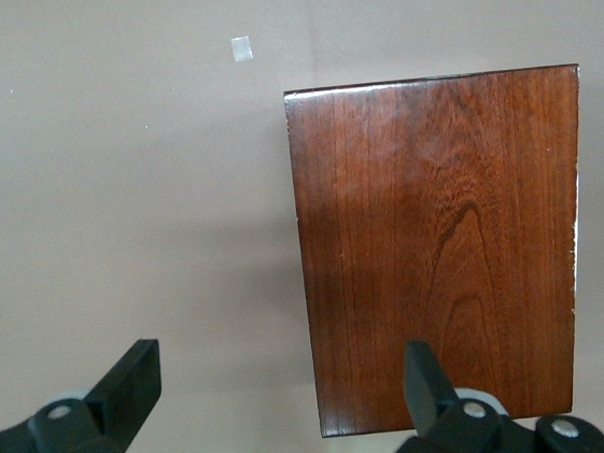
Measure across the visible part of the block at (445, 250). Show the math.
Real size ≈ 25.1 cm
Opposite edges: (303, 264), (574, 238)
Apparent size = √((574 − 303)² + (264 − 238)²) = 272 px
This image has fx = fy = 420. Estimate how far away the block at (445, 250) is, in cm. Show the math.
Depth = focal length × real size ÷ apparent size = 420 × 25.1 ÷ 272 = 38.8 cm
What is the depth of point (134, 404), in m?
0.129
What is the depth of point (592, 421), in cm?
65.6
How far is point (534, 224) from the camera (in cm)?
37.9
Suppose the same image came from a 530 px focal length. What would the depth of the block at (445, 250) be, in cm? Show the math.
Depth = focal length × real size ÷ apparent size = 530 × 25.1 ÷ 272 = 48.9 cm
